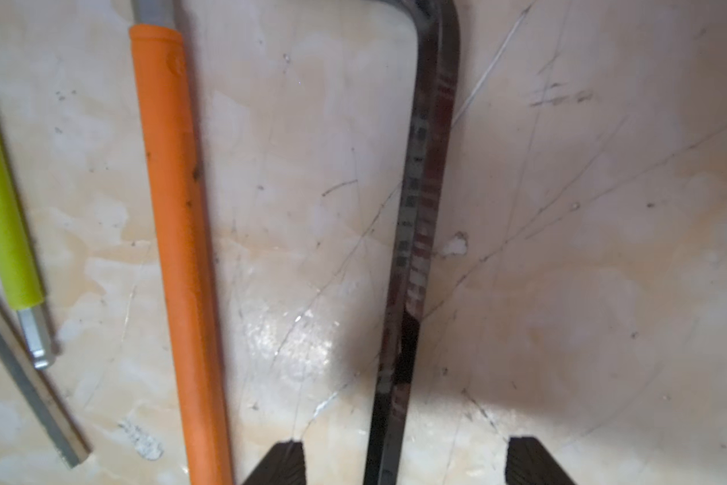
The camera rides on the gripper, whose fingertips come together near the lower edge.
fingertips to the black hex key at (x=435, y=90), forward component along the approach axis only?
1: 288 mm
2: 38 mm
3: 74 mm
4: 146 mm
2: 38 mm
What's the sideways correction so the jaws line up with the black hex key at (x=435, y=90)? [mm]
Right 8 mm.
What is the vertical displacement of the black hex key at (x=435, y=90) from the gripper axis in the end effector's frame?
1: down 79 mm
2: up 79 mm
2: up 79 mm
